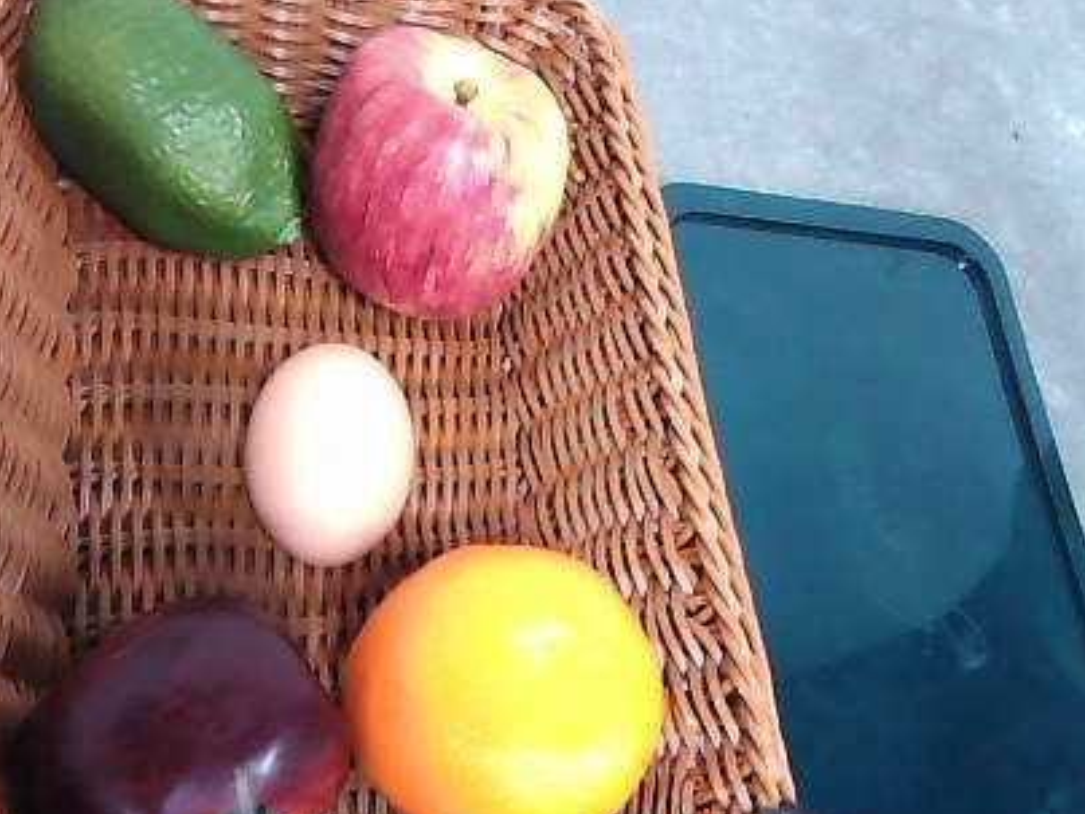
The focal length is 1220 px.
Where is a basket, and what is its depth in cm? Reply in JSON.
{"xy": [89, 364], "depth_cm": 33.4}
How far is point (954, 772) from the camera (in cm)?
39.8
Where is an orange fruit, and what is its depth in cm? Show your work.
Location: (500, 683)
Edge pixels: (396, 589), (617, 809)
Size in the image = √((617 − 396)² + (809 − 589)²) = 312 px
Real size ≈ 7.3 cm
Depth = focal length × real size ÷ size in the image = 1220 × 7.3 ÷ 312 = 28.5 cm
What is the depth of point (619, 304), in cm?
35.5
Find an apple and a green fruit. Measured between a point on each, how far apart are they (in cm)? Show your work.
Apple: at (441, 154), depth ≈ 31.7 cm
Green fruit: at (149, 106), depth ≈ 31.2 cm
Gap in the image plane ≈ 7.5 cm
Depth gap = 31.7 − 31.2 = 0.5 cm
Straight-line distance = √(gap in the image plane² + depth gap²) = √(7.5² + 0.5²) = 7.5 cm
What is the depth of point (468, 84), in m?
0.328
